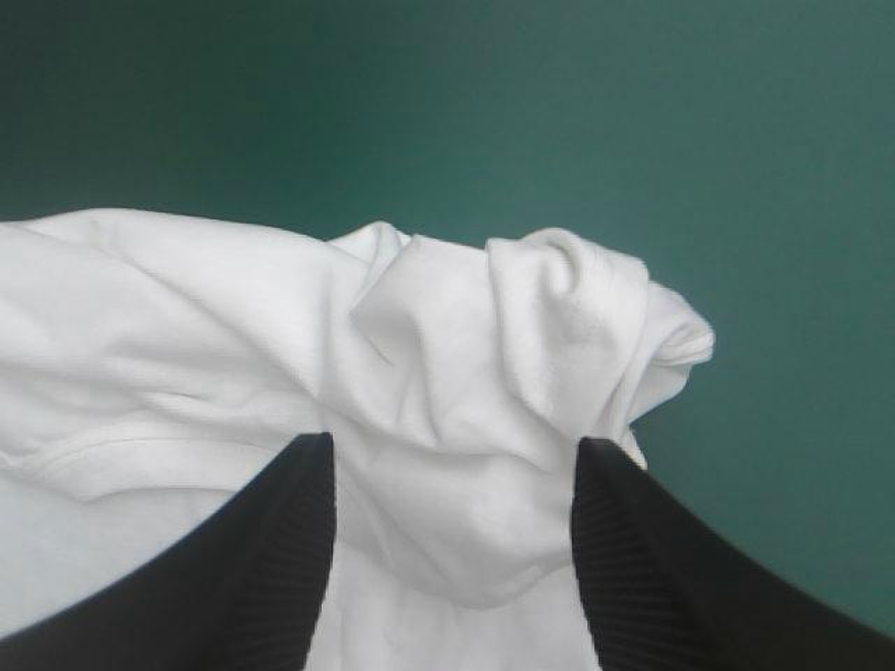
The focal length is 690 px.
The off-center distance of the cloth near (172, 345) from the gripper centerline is 10 cm left.
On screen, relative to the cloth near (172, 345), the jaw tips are lower.
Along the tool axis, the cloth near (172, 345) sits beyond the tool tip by 14 cm.
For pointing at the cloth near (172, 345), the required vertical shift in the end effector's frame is down.
